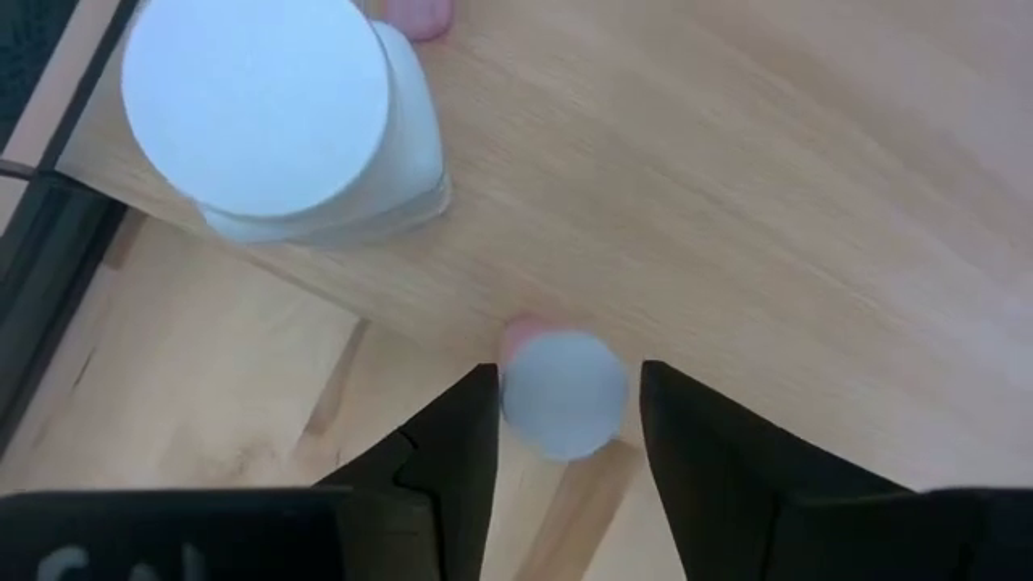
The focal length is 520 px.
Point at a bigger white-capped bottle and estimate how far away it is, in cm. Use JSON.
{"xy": [271, 118], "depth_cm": 7.6}
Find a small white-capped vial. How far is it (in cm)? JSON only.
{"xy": [562, 396], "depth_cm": 10.6}
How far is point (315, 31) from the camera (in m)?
0.076
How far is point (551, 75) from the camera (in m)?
0.163
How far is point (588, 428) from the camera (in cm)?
10.6
